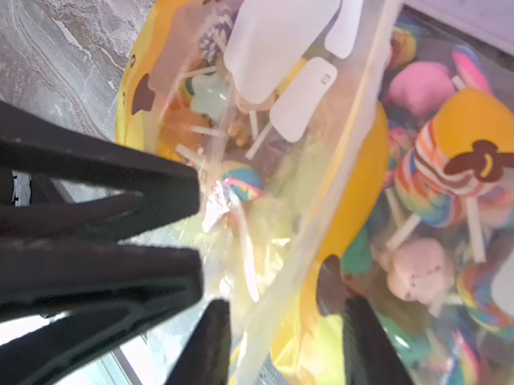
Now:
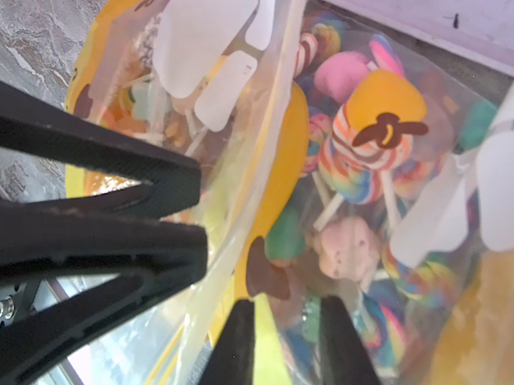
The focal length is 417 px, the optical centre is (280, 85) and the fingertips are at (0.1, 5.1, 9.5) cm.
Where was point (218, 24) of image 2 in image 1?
[296, 26]
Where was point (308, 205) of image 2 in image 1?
[380, 222]
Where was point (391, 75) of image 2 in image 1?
[482, 94]
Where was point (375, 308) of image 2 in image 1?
[443, 332]
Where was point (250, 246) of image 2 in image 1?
[321, 263]
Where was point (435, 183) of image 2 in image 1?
out of view
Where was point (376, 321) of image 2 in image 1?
[445, 346]
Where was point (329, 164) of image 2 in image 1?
[408, 183]
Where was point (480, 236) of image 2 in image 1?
out of view
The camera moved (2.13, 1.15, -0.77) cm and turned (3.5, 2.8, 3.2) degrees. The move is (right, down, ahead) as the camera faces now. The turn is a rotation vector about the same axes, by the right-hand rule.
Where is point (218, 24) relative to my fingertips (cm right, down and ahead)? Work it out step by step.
Match in image 1: (296, 26)
Lens distortion: small
Corrected for the turn = (296, 26) rotated by (-3.5, -2.8, -3.2) degrees = (273, 52)
Parallax in x = 273 - 218 = 55 px
Pixels from centre = 273 - 280 = -7 px
Depth = (focal length * move right - pixels from centre * move ahead) / parallax = (417 * 2.13 - (-7) * (-0.77)) / 55 = (888.21 - 5.39) / 55 = 882.82 / 55 = 16.1 cm
Right of the camera ≈ -2.4 cm
Down from the camera ≈ -2.2 cm
From the fingertips = (right, down, depth) - fingertips = (-2.4, -2.2, 16.1) - (0.1, 5.1, 9.5) = (-2.5, -7.3, 6.6) cm
Between the fingers? no
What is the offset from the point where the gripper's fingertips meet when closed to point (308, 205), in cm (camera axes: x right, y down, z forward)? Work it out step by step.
Match in image 1: (380, 222)
Lens distortion: small
Corrected for the turn = (380, 222) rotated by (-3.5, -2.8, -3.2) degrees = (369, 244)
Parallax in x = 369 - 308 = 61 px
Pixels from centre = 369 - 280 = 89 px
Depth = (focal length * move right - pixels from centre * move ahead) / parallax = (417 * 2.13 - 89 * (-0.77)) / 61 = (888.21 - (-68.53)) / 61 = 956.74 / 61 = 15.7 cm
Right of the camera ≈ 1.1 cm
Down from the camera ≈ 4.2 cm
From the fingertips = (right, down, depth) - fingertips = (1.1, 4.2, 15.7) - (0.1, 5.1, 9.5) = (1.0, -0.9, 6.2) cm
Between the fingers? no
